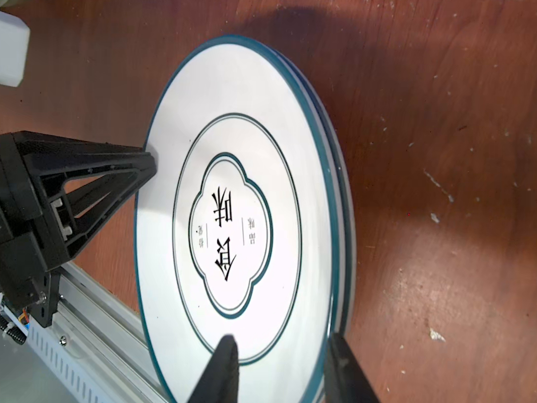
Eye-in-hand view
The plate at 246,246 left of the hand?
yes
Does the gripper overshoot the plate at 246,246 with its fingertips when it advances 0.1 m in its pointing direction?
yes
